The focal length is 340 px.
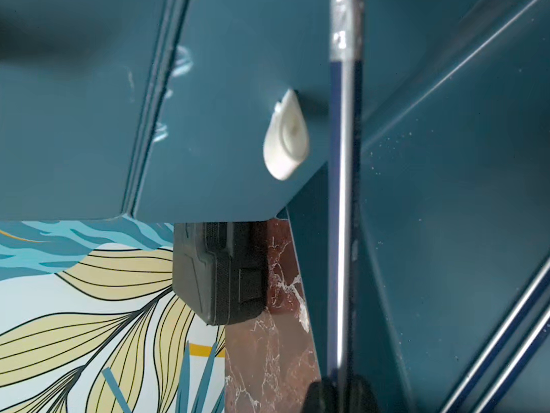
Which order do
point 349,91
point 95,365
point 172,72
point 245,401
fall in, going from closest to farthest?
point 349,91, point 172,72, point 245,401, point 95,365

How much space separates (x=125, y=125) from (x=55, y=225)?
1.500ft

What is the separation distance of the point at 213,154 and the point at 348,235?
0.08m

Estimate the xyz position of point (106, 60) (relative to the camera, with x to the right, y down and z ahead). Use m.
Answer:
(-0.041, -0.034, 0.095)

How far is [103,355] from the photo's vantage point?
0.52 metres

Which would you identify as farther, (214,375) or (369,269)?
(214,375)

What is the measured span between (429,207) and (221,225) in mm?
271

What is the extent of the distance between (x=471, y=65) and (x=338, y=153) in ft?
0.44

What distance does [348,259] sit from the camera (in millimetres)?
79

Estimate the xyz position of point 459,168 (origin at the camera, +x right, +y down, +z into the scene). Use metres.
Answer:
(0.099, -0.019, 0.167)

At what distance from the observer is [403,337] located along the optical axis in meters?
0.20

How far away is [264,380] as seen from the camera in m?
0.39

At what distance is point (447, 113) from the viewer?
17.3cm

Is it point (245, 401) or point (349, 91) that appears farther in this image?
point (245, 401)

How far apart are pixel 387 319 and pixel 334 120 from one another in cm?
17.5

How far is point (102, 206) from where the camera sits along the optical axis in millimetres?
161

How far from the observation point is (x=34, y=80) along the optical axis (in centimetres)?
9.8

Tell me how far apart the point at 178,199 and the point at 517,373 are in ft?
0.57

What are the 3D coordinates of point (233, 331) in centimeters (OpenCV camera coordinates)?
(-5.0, 15.7, 48.0)

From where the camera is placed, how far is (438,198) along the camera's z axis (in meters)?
0.18

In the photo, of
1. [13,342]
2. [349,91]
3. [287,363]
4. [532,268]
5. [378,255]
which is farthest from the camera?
[13,342]

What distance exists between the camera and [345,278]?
8.0 centimetres

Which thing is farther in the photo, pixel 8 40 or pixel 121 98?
pixel 121 98
